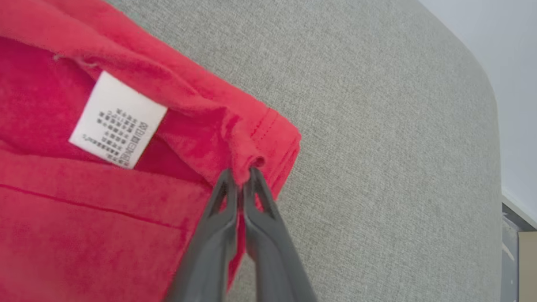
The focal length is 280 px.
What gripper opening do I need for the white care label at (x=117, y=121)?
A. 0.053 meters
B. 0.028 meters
B.
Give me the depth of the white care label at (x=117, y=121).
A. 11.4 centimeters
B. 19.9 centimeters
A.
